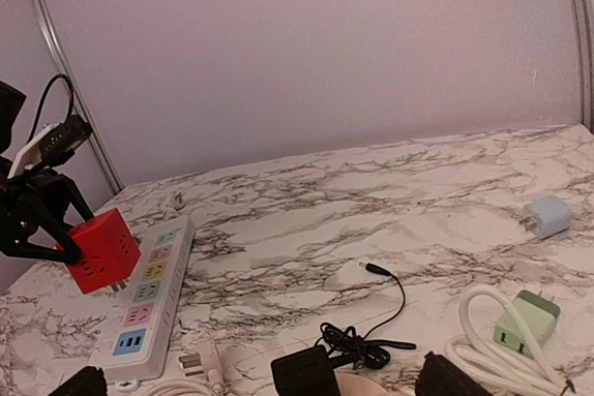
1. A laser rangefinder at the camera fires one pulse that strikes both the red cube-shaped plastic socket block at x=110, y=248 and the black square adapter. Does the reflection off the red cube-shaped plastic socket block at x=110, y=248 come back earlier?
No
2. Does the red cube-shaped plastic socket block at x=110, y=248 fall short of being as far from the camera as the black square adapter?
No
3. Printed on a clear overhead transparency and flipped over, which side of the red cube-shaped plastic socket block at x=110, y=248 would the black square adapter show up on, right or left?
Left
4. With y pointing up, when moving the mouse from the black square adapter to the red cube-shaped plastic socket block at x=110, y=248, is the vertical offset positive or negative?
Positive
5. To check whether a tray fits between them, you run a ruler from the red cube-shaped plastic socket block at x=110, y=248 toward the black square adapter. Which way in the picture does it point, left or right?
Right
